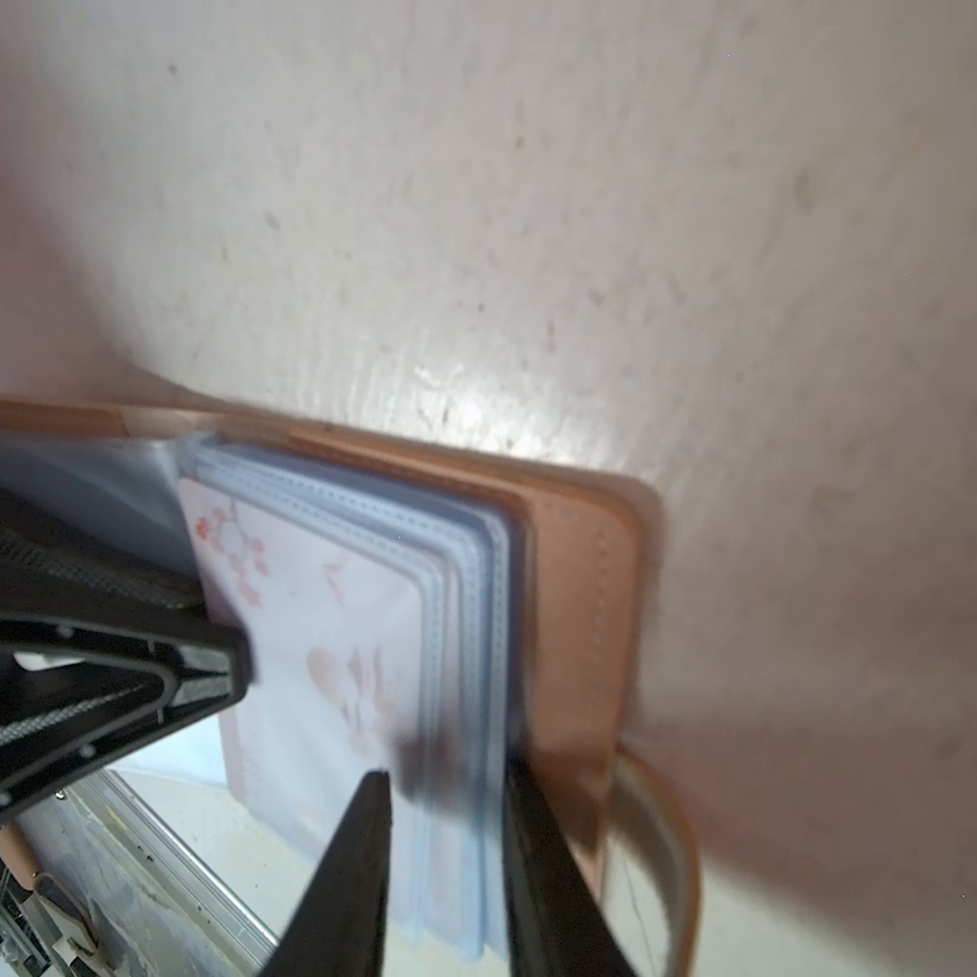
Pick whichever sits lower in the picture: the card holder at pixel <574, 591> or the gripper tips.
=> the gripper tips
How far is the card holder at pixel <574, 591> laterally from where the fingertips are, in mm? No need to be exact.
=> right: 17 mm
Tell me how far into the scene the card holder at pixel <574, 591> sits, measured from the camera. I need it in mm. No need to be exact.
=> 78 mm
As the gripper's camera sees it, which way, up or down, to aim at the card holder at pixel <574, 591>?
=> up
